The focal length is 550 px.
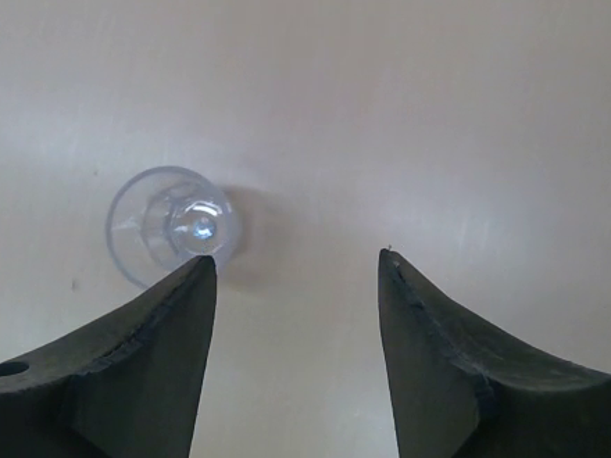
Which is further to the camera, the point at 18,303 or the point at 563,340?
the point at 18,303

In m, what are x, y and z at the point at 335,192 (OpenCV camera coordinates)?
(0.018, -0.023, 0.337)

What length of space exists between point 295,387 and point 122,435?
271mm

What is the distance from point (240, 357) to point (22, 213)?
0.17 m

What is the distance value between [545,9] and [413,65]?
0.289ft

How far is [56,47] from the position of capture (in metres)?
0.35

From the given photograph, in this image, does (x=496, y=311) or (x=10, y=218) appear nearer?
(x=496, y=311)

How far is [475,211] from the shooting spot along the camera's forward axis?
33.0cm

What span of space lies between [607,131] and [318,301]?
8.00 inches

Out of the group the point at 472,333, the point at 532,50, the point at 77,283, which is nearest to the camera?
the point at 472,333

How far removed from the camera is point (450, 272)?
332 millimetres

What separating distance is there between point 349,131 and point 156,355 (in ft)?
0.85

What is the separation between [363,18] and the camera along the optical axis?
334 millimetres

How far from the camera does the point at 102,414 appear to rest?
7.1cm

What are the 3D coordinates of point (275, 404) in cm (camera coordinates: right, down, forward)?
(-1.8, 10.7, 34.2)

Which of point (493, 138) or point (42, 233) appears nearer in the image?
point (493, 138)

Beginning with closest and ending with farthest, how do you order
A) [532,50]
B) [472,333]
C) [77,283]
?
[472,333] → [532,50] → [77,283]

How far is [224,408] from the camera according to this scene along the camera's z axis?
34.5 cm

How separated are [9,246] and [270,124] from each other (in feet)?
0.61

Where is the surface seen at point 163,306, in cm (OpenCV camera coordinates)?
(-2.7, 1.5, 10.6)

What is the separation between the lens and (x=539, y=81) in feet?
1.07

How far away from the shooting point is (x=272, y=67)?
33.9cm

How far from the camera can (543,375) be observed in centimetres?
6.9
